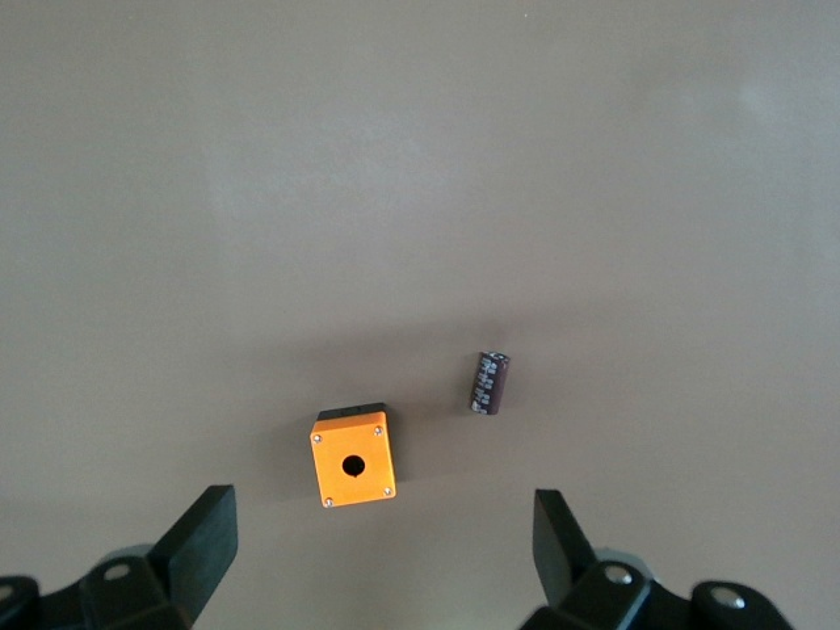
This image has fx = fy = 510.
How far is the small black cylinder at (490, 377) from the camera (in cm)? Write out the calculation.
Real size ≈ 6.5 cm
Edges: (482, 414), (496, 354)
Apparent size = √((496 − 482)² + (414 − 354)²) = 62 px
Distance from the camera = focal length × real size / apparent size = 510 × 6.5 / 62 = 53.5 cm
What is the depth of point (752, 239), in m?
0.546
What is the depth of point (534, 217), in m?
0.525
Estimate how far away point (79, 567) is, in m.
0.549
